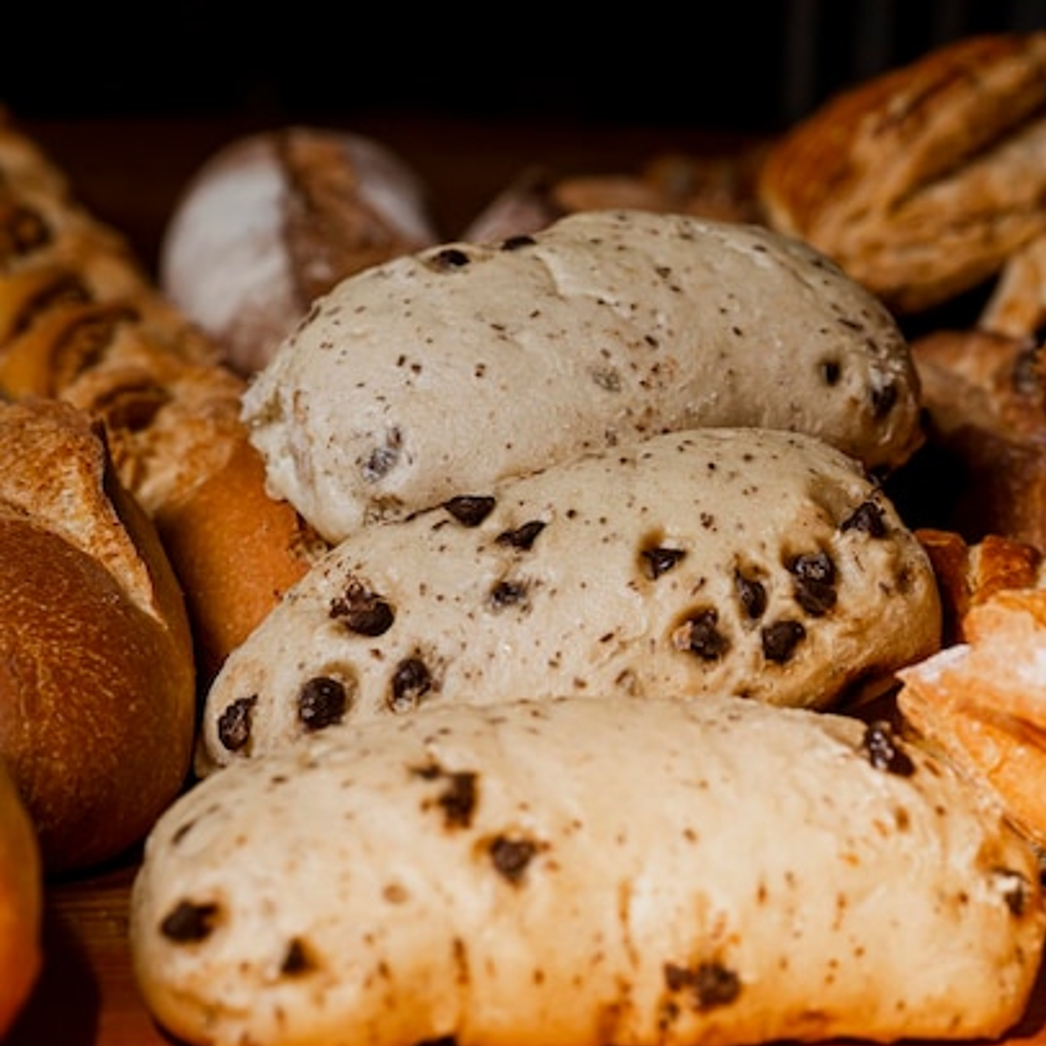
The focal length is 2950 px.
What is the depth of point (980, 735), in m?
0.48
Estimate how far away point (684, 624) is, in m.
0.49
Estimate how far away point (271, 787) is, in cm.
44.7
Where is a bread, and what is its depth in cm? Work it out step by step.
Pixel: (586, 890)
Opposite edges: (137, 897), (1034, 874)
Size in pixels = sqrt((1034 - 137)^2 + (897 - 874)^2) = 897 px
Actual size: about 13.5 cm
Depth = focal length * actual size / size in pixels = 2950 * 13.5 / 897 = 44.4 cm
